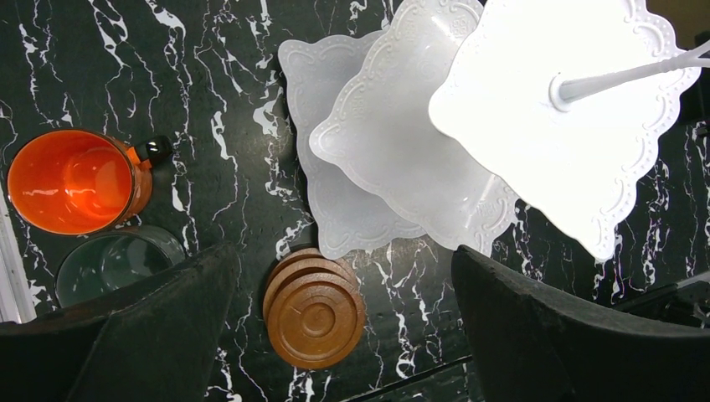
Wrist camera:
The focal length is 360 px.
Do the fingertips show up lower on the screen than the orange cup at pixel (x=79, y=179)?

yes

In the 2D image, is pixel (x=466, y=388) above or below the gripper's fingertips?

below

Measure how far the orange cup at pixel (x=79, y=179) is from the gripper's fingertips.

33.3 centimetres

